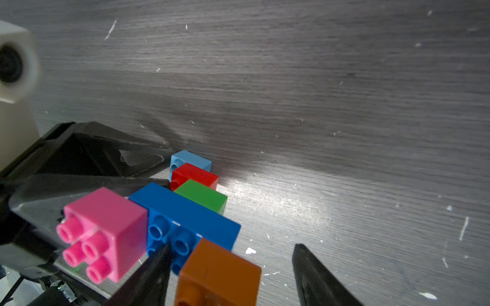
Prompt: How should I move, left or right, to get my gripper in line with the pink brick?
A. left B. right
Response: A.

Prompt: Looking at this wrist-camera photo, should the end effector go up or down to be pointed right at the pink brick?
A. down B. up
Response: B.

